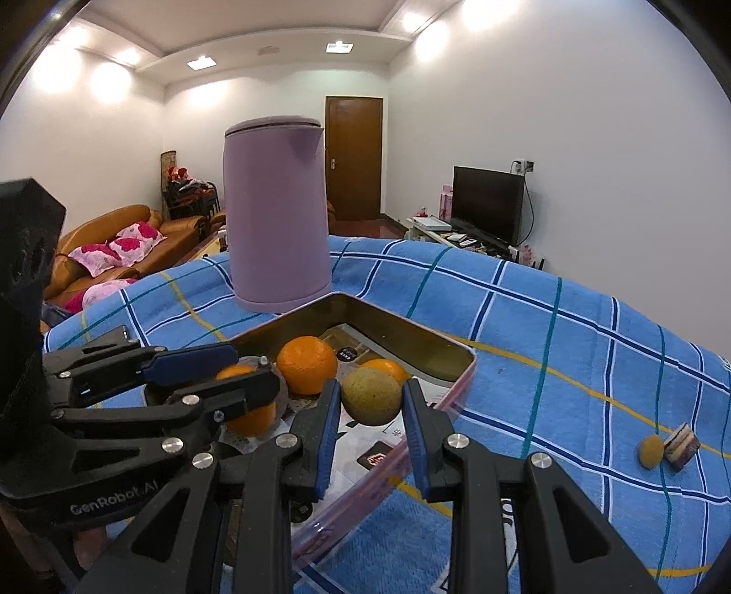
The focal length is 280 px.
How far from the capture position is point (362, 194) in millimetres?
4091

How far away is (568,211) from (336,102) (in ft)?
12.217

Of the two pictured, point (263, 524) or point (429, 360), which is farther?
point (429, 360)

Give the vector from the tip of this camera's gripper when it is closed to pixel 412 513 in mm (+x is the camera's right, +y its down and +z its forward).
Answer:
(24, 78, 1)

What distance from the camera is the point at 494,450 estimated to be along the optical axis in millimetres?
164

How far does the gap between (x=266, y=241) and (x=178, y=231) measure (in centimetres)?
314.4

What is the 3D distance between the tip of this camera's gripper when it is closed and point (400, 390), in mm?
20

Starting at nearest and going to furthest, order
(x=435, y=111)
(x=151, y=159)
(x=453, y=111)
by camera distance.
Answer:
(x=453, y=111), (x=435, y=111), (x=151, y=159)

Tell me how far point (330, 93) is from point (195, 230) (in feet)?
9.131

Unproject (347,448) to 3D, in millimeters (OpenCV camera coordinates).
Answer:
(-14, 88, 169)

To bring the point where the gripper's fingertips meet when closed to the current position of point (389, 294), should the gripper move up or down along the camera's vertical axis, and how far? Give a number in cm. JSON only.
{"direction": "up", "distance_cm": 6.1}

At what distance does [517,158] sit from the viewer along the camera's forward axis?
4.634 ft

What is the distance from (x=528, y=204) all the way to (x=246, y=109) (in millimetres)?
3972

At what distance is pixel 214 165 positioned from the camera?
328.9cm

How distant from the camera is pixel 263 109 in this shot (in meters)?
3.086

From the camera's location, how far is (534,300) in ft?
0.886

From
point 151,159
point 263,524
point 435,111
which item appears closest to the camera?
point 263,524

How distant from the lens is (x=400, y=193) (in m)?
3.476

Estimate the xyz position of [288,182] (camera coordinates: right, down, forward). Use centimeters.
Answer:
(-8.5, -13.9, 26.4)

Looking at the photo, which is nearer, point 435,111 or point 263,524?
point 263,524

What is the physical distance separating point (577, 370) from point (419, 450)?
227mm

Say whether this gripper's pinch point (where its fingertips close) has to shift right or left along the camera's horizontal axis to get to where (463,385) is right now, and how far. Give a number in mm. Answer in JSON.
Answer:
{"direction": "right", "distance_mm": 60}

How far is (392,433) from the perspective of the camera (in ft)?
0.588

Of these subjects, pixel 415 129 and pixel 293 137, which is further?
pixel 415 129

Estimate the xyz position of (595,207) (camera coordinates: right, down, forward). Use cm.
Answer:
(110.1, -52.4, 95.2)

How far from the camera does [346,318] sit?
0.901 feet

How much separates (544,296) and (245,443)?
315 millimetres
